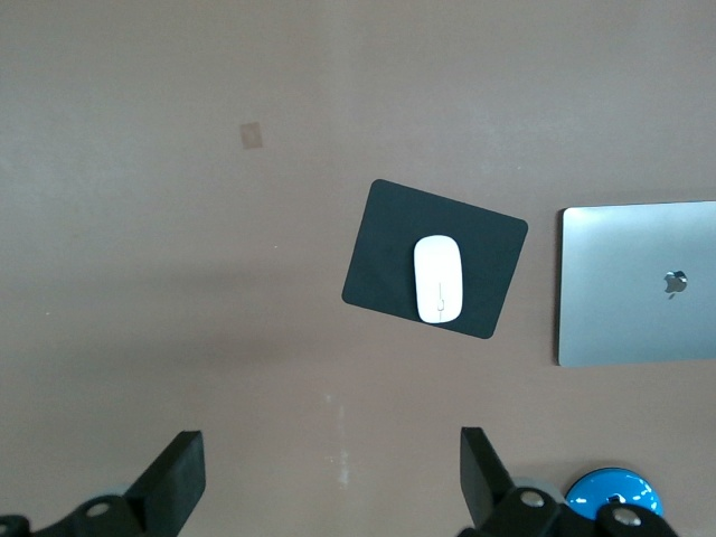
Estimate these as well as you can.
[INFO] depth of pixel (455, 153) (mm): 534
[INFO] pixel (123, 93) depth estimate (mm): 511
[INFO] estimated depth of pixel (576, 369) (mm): 586
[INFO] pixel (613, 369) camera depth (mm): 587
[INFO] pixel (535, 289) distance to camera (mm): 565
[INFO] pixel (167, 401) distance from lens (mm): 577
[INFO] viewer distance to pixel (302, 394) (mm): 581
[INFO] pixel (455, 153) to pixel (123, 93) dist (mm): 406
